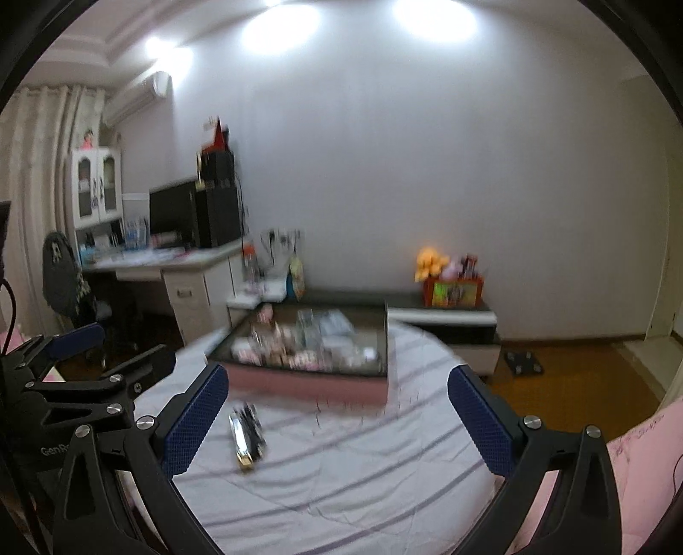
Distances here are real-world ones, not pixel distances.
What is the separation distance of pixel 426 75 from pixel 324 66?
609mm

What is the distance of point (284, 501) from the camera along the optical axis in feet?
0.663

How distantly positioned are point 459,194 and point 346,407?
1384 millimetres

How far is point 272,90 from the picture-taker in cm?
126.2

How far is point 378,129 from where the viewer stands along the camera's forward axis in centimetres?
126.4

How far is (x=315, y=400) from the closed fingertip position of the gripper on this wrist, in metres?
0.254

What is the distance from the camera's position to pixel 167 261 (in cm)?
120.9

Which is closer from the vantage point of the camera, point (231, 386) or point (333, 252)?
point (231, 386)

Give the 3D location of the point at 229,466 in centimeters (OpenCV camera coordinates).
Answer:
(-12.3, 20.2, 23.8)

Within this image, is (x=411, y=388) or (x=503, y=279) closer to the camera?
(x=411, y=388)

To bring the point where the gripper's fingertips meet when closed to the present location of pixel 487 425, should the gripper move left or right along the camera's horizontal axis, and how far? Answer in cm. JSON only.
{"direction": "right", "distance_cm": 5.1}

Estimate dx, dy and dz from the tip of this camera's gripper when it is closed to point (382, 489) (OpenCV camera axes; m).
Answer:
(0.047, 0.168, 0.085)

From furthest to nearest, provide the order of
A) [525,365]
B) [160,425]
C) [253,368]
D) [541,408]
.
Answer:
[525,365], [541,408], [253,368], [160,425]

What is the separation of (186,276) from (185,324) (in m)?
0.300

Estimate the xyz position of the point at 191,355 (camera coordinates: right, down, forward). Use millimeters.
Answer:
(-280, 122, 447)

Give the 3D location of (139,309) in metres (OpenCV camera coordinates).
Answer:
(-2.012, 0.177, 2.148)

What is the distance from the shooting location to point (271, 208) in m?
1.534

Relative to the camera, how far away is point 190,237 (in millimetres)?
1594

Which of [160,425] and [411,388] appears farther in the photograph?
[411,388]

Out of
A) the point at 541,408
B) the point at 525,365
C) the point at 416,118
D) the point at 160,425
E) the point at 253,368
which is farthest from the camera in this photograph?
the point at 525,365

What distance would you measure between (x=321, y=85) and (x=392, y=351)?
1547mm

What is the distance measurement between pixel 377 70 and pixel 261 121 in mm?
775

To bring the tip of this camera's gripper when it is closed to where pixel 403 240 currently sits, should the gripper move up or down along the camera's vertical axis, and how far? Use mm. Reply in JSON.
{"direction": "up", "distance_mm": 337}

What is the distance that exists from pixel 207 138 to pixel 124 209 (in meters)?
1.351

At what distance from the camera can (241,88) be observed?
4.187 feet

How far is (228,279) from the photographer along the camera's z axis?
4.582 feet

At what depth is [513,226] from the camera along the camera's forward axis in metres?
1.296
